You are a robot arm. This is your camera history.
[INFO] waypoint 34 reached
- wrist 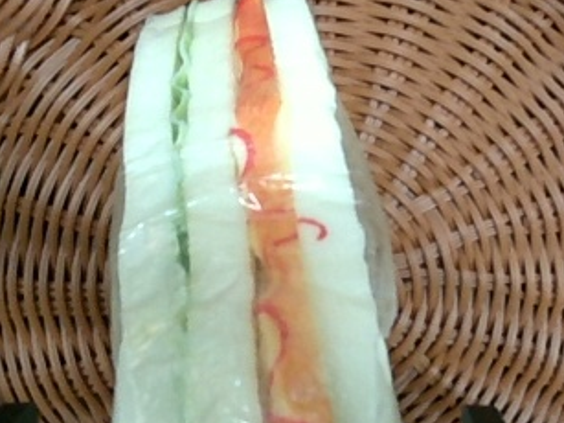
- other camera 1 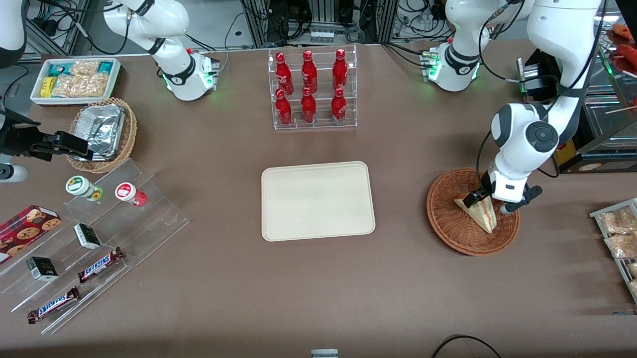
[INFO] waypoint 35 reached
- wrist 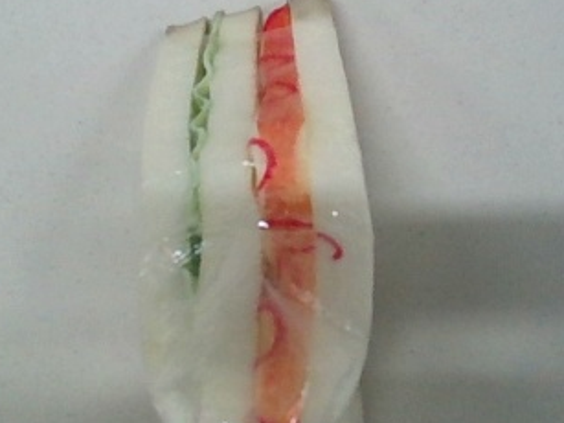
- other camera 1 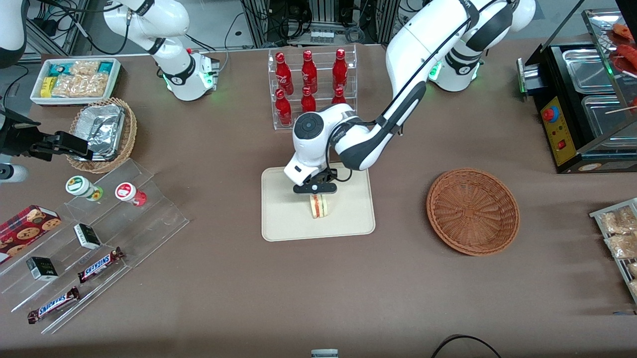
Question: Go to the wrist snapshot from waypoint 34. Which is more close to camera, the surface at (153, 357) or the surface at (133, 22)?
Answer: surface at (153, 357)

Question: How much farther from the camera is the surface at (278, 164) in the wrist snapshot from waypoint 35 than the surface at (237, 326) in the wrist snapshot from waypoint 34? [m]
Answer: 0.023

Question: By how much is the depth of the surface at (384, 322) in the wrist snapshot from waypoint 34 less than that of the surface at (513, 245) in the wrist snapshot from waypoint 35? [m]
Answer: 0.076

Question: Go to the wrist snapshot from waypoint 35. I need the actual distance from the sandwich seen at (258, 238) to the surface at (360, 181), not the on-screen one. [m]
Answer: 0.025

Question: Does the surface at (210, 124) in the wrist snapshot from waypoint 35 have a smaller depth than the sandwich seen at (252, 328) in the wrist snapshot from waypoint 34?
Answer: no

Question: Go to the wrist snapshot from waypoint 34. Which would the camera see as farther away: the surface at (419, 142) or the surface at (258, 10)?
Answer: surface at (419, 142)

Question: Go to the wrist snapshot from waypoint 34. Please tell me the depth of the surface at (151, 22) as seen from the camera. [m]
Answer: 0.196

